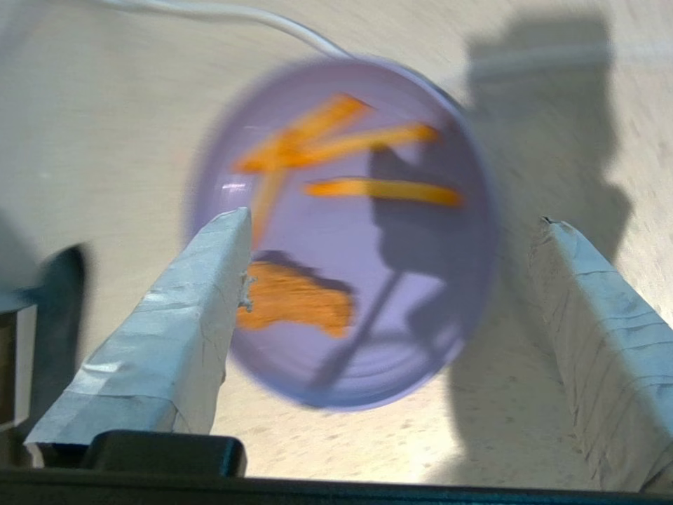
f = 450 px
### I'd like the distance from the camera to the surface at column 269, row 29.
About 0.322 m

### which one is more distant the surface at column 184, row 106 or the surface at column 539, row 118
The surface at column 184, row 106

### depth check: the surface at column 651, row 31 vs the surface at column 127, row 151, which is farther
The surface at column 127, row 151

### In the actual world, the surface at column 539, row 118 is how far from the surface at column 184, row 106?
About 0.258 m

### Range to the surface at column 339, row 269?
About 0.294 m

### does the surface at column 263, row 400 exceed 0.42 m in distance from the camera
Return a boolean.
False

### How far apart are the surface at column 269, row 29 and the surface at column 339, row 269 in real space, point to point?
About 0.179 m

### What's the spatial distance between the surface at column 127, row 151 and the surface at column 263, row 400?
About 0.232 m

